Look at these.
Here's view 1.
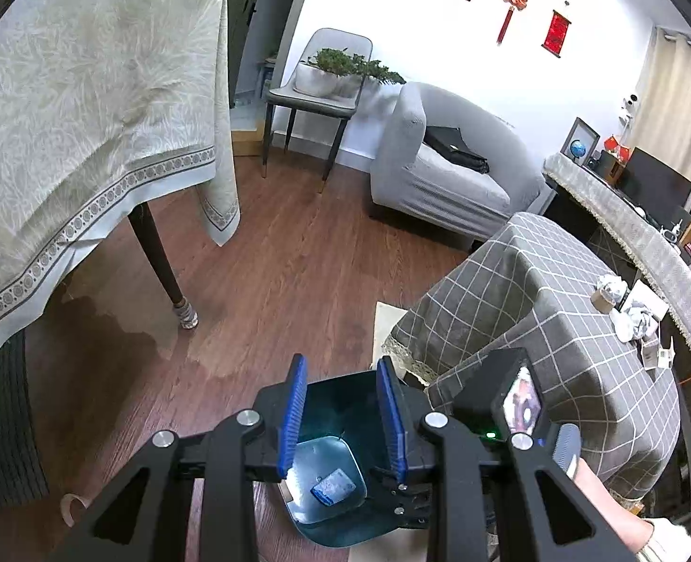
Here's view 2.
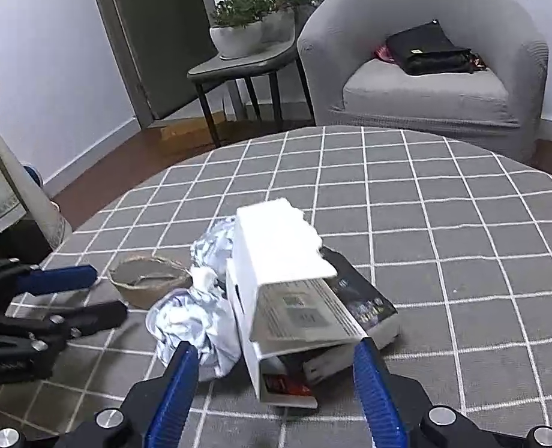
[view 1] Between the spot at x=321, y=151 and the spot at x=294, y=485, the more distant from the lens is the spot at x=321, y=151.
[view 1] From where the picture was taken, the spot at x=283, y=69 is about 136 centimeters away.
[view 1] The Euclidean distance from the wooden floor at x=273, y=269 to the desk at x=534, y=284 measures 78 centimeters.
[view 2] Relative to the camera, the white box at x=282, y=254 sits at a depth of 13 centimeters.
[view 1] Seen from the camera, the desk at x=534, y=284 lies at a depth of 26 centimeters.
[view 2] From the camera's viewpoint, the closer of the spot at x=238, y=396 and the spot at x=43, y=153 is the spot at x=238, y=396.
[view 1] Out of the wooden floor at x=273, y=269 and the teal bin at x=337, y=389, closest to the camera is the teal bin.
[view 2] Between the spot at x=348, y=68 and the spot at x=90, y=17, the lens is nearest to the spot at x=348, y=68.
